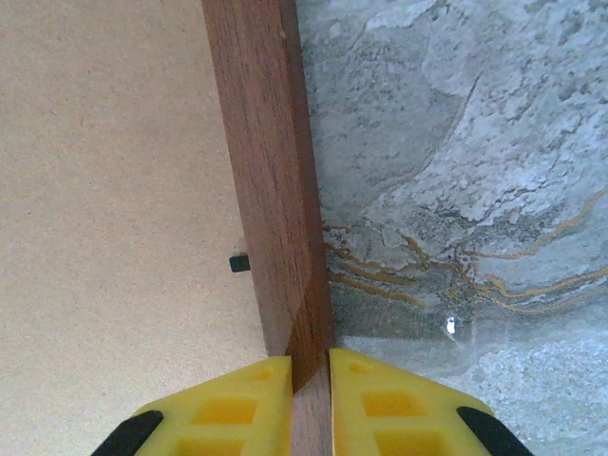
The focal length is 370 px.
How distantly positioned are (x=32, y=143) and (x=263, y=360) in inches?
3.39

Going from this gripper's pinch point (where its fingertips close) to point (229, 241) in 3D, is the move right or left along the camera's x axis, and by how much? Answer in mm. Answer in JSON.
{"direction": "left", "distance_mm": 22}

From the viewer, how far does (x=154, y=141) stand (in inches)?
3.74

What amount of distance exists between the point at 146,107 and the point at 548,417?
0.442 feet

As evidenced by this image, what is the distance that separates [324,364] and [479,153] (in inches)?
2.40

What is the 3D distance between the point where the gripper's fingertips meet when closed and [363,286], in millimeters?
25

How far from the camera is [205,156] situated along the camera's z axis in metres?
0.094

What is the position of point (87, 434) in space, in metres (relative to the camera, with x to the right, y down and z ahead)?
(-0.078, 0.074, 0.131)

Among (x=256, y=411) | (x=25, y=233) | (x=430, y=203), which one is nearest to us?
(x=256, y=411)

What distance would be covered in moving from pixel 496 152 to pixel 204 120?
0.224ft

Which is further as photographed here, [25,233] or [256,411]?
[25,233]

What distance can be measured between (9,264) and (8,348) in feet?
0.110

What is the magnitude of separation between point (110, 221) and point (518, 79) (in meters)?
0.107

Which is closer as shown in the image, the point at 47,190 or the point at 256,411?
the point at 256,411

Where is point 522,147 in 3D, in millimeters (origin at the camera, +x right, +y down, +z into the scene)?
(47, -18, 80)

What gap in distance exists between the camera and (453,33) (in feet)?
0.247

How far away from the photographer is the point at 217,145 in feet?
0.304

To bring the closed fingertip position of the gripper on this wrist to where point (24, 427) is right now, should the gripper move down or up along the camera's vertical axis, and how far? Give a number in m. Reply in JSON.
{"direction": "down", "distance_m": 0.038}

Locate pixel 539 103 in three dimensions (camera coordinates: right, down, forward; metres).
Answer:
(0.049, -0.026, 0.077)

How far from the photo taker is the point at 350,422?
0.196ft

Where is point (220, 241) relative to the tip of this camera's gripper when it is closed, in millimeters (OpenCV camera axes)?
(-24, -32, 7)

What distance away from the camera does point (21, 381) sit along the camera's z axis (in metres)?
0.131

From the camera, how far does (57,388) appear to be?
5.05 inches

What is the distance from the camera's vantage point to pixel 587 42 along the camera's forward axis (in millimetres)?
72

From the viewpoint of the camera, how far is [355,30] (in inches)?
3.09

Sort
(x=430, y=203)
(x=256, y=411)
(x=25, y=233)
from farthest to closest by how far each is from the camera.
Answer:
(x=25, y=233) > (x=430, y=203) > (x=256, y=411)

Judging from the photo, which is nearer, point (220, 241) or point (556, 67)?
point (556, 67)
